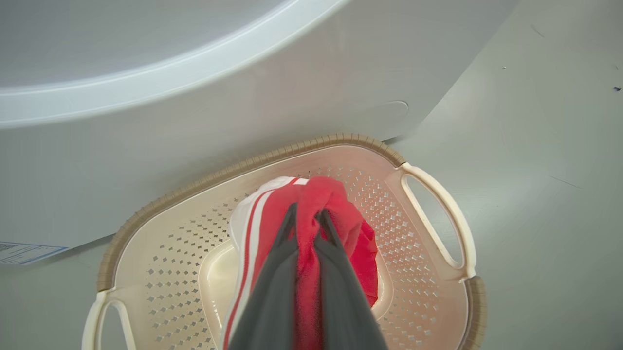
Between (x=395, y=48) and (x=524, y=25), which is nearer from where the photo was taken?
(x=395, y=48)

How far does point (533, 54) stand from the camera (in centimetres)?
48.3

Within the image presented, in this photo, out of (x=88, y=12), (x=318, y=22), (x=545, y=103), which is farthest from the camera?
(x=545, y=103)

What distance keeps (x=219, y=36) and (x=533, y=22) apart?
0.74m

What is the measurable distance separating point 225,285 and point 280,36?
27.6 cm

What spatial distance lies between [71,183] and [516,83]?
683mm

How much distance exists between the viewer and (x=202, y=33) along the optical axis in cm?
13.4

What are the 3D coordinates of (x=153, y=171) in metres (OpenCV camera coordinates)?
(-0.139, -0.014, 0.208)

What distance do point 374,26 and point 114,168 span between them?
0.23 meters

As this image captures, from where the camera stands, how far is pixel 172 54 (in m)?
0.14

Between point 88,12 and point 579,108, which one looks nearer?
point 88,12

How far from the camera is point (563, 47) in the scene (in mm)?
495

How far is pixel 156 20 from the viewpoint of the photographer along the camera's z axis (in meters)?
0.12

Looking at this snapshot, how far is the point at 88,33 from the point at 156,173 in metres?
0.12

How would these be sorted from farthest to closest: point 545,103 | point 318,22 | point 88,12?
1. point 545,103
2. point 318,22
3. point 88,12

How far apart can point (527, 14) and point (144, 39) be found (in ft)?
2.57

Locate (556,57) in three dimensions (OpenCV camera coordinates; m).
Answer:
(0.527, -0.284, 0.484)

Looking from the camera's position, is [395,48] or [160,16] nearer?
[160,16]

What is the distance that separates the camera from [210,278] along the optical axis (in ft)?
0.96

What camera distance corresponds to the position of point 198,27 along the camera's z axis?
13.0 cm

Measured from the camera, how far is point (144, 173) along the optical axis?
0.673 ft

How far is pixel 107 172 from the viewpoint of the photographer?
0.18 m

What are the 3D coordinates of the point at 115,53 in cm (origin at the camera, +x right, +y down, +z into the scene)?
(-10.9, -7.4, 12.7)
